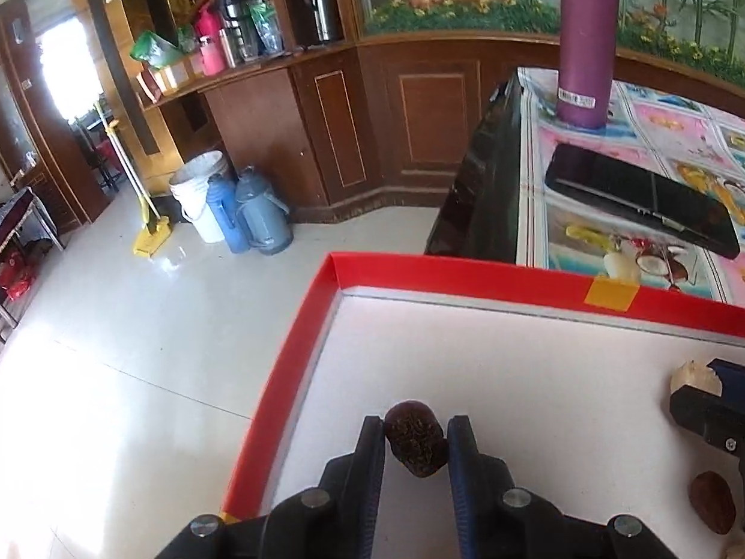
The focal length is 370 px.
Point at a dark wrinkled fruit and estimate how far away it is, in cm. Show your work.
Location: (415, 445)
Opposite edges: (398, 402), (434, 473)
Size in the image = √((434 - 398)² + (473 - 402)²) = 80 px
Real size ≈ 2.7 cm
Depth = focal length × real size / size in the image = 370 × 2.7 / 80 = 12.5 cm
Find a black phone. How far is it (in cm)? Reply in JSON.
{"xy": [642, 198], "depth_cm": 22.8}
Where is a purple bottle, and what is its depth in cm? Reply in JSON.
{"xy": [586, 39], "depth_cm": 25.6}
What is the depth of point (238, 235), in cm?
139.8
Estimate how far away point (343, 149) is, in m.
1.283
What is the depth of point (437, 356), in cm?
16.3
